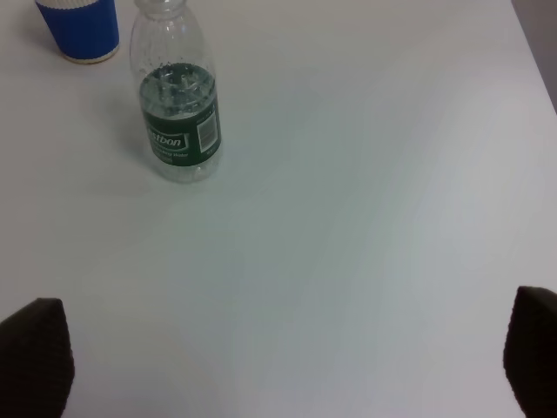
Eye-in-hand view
Can you tell how far the bottle at [178, 114] is from the camera (inches)? A rough figure will do. Don't use digits.
Answer:
fifteen inches
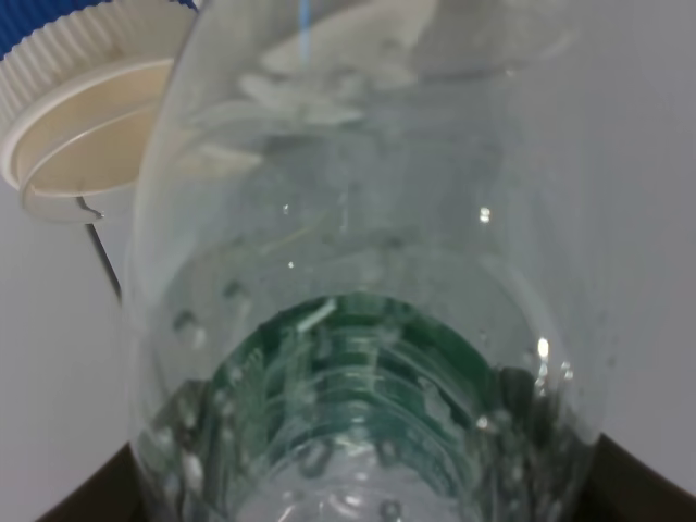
Can you tell how far the point at [38, 50] is from the camera (inches)? A rough figure will do. Don't use digits.
Answer:
seven inches
